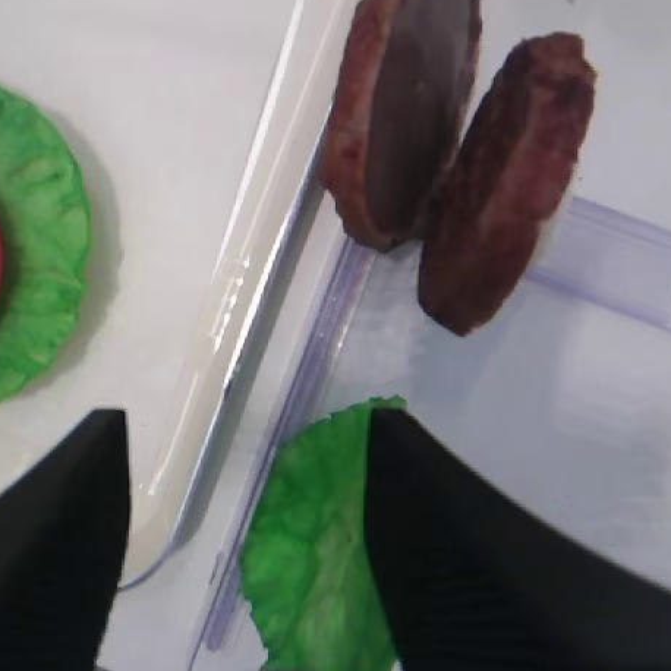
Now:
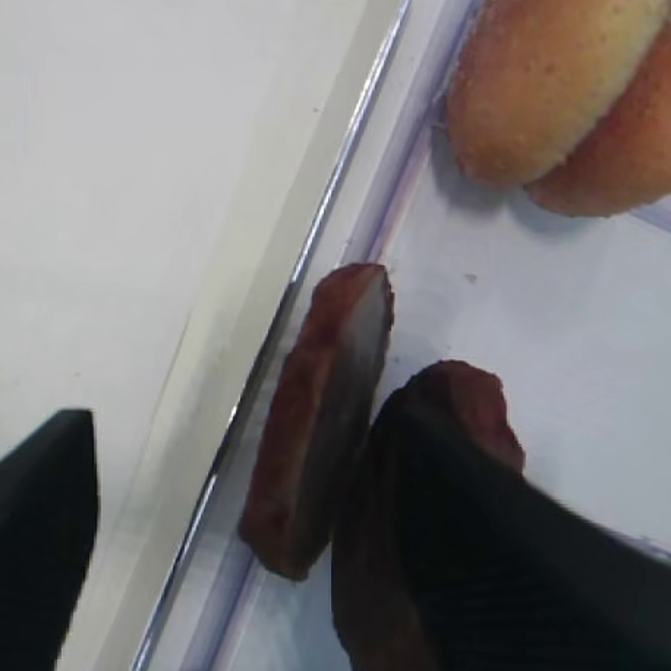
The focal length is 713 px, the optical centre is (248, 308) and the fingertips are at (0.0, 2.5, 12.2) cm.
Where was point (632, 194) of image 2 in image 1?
out of view
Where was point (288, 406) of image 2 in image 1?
[359, 42]
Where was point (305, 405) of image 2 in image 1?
[375, 36]
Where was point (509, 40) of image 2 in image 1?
out of view
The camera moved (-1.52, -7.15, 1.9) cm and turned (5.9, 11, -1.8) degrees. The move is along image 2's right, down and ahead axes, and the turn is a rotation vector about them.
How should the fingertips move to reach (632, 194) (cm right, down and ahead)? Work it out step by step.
Match in image 1: out of view, so can't triangulate
Depth ≈ 20.1 cm
Right of the camera = (x - centre x) × depth / focal length = (632 - 248) × 20.1 / 713 = 10.8 cm
Down from the camera = (y - centre y) × depth / focal length = (194 - 308) × 20.1 / 713 = -3.2 cm
From the fingertips = (right, down, depth) - fingertips = (10.8, -3.2, 20.1) - (0.0, 2.5, 12.2) = (10.8, -5.7, 7.9) cm
Is that point where the fingertips would close? no
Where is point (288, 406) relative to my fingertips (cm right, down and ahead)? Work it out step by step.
Match in image 1: (359, 42)
Lens distortion: small
With the camera's turn undone = (359, 42) rotated by (-5.9, -11, 1.8) degrees = (227, 127)
Shift in y = 127 - 406 = -279 px
Pixels from centre = 127 - 308 = -181 px
Depth = (focal length × move down - pixels from centre × move ahead) / shift = (713 × (-7.15) - (-181) × 1.9) / (-279) = (-5097.95 - (-343.9)) / (-279) = -4754.05 / (-279) = 17.0 cm
Right of the camera = (x - centre x) × depth / focal length = (288 - 248) × 17.0 / 713 = 1.0 cm
Down from the camera = (y - centre y) × depth / focal length = (406 - 308) × 17.0 / 713 = 2.3 cm
From the fingertips = (right, down, depth) - fingertips = (1.0, 2.3, 17.0) - (0.0, 2.5, 12.2) = (1.0, -0.2, 4.8) cm
Is that point where the fingertips would close? no
